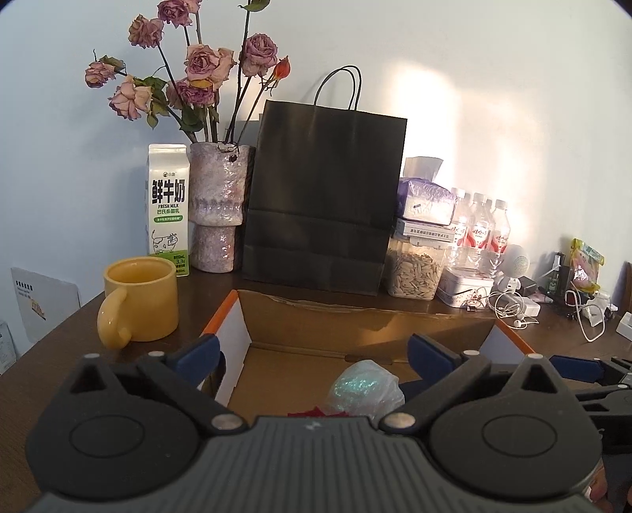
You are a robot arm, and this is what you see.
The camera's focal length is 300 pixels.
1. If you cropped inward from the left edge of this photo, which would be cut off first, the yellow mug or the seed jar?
the yellow mug
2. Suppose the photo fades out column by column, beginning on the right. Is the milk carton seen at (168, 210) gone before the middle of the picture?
no
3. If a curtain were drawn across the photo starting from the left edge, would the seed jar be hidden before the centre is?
no
